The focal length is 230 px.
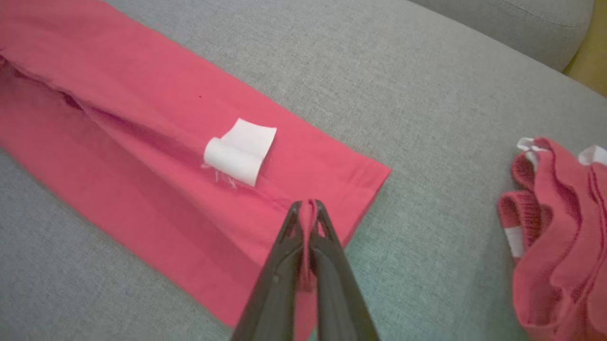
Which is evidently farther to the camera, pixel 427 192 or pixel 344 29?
pixel 344 29

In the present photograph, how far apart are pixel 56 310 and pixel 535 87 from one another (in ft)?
1.40

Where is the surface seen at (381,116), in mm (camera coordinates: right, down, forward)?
(59, -56, 179)

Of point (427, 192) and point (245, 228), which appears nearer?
point (245, 228)

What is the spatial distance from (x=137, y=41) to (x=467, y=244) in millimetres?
292

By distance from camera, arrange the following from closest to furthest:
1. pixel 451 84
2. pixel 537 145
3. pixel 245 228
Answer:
pixel 245 228 → pixel 537 145 → pixel 451 84

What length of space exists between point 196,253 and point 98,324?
7.6cm

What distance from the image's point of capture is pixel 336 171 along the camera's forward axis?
0.506 ft

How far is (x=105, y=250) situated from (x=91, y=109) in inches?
3.94

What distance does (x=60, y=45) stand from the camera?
0.582 feet

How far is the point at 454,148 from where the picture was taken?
6.85 inches

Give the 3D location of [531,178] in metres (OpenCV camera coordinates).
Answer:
(0.157, -0.007, 0.155)

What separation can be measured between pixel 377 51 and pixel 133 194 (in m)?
0.22

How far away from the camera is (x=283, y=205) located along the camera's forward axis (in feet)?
0.47

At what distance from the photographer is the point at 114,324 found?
0.454ft

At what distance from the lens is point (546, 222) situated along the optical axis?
11.7cm

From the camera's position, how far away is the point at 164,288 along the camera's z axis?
5.57 inches

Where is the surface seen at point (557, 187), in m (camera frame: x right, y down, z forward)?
(0.149, -0.001, 0.130)

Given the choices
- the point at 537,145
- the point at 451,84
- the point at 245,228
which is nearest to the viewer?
the point at 245,228

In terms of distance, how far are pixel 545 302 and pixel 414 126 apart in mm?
130

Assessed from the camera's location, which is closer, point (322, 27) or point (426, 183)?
point (426, 183)

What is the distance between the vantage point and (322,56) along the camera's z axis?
0.20m

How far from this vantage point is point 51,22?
0.18 metres
